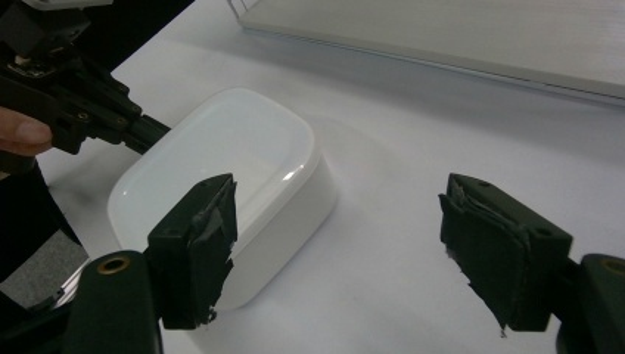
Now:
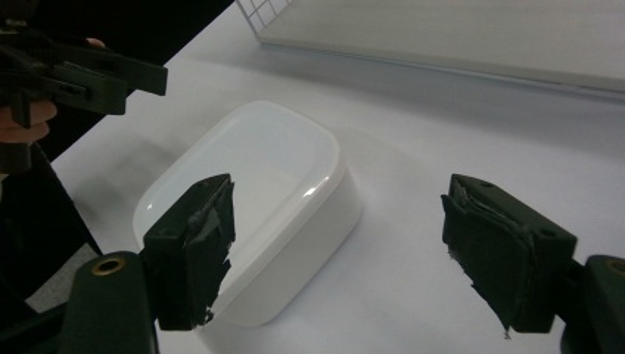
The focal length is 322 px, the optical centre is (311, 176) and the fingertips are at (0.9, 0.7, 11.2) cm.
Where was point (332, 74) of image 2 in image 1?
[313, 62]
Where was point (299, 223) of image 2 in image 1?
[274, 210]
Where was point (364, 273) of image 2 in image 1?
[340, 259]
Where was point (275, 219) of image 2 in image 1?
[250, 207]
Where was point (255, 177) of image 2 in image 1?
[231, 165]
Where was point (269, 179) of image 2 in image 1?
[244, 166]
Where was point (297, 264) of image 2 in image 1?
[272, 250]
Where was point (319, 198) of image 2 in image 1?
[293, 186]
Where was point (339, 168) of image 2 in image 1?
[314, 157]
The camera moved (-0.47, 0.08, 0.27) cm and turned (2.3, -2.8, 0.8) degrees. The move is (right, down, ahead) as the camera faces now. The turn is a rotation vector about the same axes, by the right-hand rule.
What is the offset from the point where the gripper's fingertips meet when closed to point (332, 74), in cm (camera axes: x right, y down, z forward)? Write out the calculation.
Same point in image 1: (313, 62)
Lens distortion: small
Without the rotation = (313, 62) rotated by (-2.3, 2.8, -0.8) degrees = (327, 76)
Parallax in x = 327 - 332 = -5 px, too small to triangulate
Estimated depth ≈ 32.3 cm
Right of the camera = (x - centre x) · depth / focal length = (332 - 311) · 32.3 / 322 = 2.1 cm
Down from the camera = (y - centre y) · depth / focal length = (74 - 176) · 32.3 / 322 = -10.2 cm
Offset = (right, down, depth) - fingertips = (2.1, -10.2, 32.3) - (0.9, 0.7, 11.2) = (1.2, -10.9, 21.1) cm
Would the fingertips close on that exact spot? no
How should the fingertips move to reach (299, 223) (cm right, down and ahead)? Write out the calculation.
Same point in image 1: (274, 210)
Lens distortion: small
Without the rotation = (274, 210) rotated by (-2.3, 2.8, -0.8) degrees = (290, 223)
Parallax in x = 290 - 299 = -9 px, too small to triangulate
Estimated depth ≈ 16.3 cm
Right of the camera = (x - centre x) · depth / focal length = (299 - 311) · 16.3 / 322 = -0.6 cm
Down from the camera = (y - centre y) · depth / focal length = (223 - 176) · 16.3 / 322 = 2.4 cm
Offset = (right, down, depth) - fingertips = (-0.6, 2.4, 16.3) - (0.9, 0.7, 11.2) = (-1.5, 1.7, 5.1) cm
Would the fingertips close on that exact spot? no
